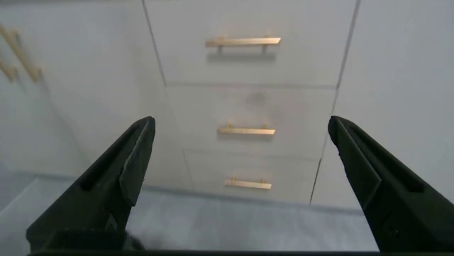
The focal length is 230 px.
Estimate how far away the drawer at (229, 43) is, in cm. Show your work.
True size ≈ 40.4 cm
Edge pixels: (156, 43), (345, 43)
Size in the image = 345 - 156 = 189 px
Distance from the camera = focal length · true size / size in the image = 230 · 40.4 / 189 = 49.2 cm
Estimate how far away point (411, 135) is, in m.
0.581
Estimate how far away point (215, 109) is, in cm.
62.6
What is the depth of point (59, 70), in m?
0.630
